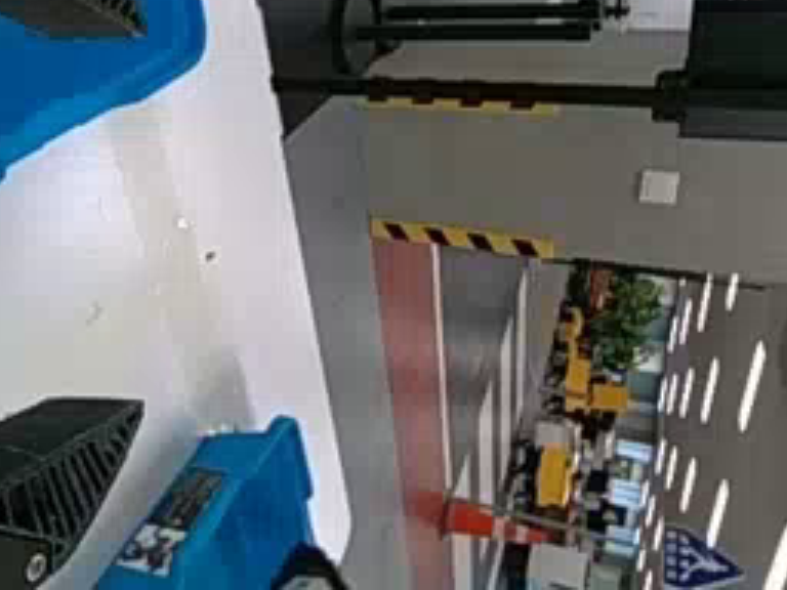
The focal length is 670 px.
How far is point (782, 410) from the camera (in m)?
5.791
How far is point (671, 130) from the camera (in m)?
2.277
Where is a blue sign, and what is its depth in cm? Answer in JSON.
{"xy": [696, 560], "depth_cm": 415.4}
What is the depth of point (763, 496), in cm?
587.4
